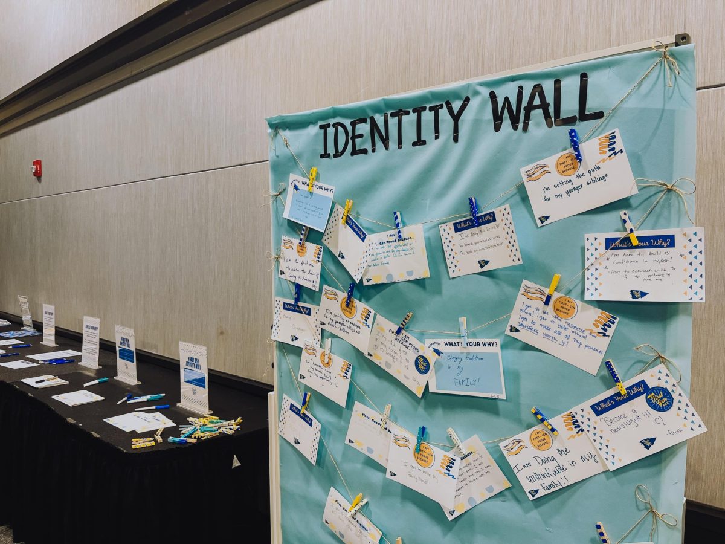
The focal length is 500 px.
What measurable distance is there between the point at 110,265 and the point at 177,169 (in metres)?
0.91

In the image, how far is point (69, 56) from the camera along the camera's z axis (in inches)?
121

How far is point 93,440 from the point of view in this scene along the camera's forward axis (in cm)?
160

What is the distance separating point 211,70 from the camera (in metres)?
2.23

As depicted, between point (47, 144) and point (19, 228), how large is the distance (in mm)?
877

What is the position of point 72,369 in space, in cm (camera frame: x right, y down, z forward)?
(-147, 49, 254)

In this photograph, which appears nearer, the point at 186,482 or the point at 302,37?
the point at 186,482

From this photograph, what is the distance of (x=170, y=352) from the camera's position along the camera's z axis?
2551mm

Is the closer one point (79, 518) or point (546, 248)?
point (546, 248)

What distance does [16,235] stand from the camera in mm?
4055

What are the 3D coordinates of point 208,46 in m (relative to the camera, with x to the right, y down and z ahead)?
(-0.69, -1.00, 2.23)

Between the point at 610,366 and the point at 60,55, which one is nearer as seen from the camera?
the point at 610,366

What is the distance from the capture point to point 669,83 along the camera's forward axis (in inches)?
34.6

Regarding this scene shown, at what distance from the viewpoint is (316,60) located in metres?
1.82

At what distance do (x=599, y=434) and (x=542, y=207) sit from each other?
45 cm

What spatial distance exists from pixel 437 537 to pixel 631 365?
1.94ft

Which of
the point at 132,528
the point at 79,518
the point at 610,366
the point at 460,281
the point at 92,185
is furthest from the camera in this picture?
the point at 92,185

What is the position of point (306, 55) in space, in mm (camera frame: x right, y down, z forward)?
(-208, -794, 1847)

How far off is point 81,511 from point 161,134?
170 cm

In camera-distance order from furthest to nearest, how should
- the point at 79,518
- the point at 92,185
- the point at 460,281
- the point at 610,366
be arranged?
the point at 92,185 > the point at 79,518 > the point at 460,281 > the point at 610,366

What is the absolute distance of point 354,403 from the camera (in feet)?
4.21

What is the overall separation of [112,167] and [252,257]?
137cm

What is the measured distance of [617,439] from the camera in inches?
36.9
